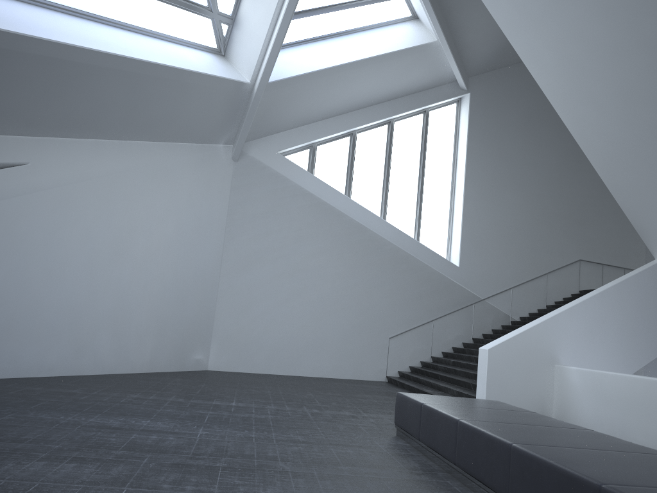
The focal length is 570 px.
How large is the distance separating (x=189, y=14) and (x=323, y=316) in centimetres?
844

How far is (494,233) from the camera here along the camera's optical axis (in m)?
18.8

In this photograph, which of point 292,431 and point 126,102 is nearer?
point 292,431

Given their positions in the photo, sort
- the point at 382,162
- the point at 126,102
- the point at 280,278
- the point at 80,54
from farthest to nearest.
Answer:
the point at 382,162, the point at 280,278, the point at 126,102, the point at 80,54

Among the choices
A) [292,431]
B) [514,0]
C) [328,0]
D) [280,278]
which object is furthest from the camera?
[280,278]

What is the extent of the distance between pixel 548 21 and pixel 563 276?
1203cm

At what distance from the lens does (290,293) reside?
1573 cm

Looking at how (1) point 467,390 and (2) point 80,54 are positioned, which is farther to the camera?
(1) point 467,390

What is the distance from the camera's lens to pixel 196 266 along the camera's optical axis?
14054mm

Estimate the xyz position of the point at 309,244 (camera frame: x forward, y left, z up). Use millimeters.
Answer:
(16100, 536, 64)

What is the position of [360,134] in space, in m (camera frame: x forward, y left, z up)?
(17.82, -1.01, 3.51)

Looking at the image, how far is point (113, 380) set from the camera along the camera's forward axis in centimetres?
1055

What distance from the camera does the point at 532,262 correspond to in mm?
19375

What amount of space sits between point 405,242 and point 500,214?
384 cm

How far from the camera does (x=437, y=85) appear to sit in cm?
1839

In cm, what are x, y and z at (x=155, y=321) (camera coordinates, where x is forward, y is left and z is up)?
(1278, 388, -169)

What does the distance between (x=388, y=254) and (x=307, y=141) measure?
4127mm

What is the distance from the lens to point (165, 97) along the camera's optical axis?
38.8ft

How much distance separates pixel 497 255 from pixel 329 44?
8.69m

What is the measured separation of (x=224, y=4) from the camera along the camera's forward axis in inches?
497

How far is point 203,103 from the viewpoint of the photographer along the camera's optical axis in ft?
42.4

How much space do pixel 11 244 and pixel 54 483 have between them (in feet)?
21.2

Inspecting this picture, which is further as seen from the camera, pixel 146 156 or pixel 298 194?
pixel 298 194
